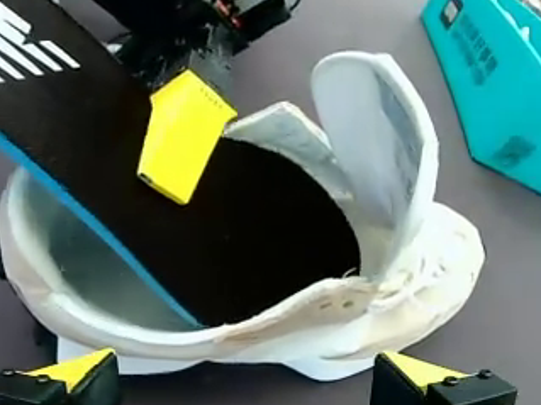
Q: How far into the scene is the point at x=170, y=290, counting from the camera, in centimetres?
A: 10.4
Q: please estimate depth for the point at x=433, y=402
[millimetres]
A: 71
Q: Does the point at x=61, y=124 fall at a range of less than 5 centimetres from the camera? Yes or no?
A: no
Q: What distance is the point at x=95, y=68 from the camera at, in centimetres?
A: 10.3
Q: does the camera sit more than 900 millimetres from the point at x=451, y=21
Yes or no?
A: no
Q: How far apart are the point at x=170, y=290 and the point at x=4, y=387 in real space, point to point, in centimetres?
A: 5.8
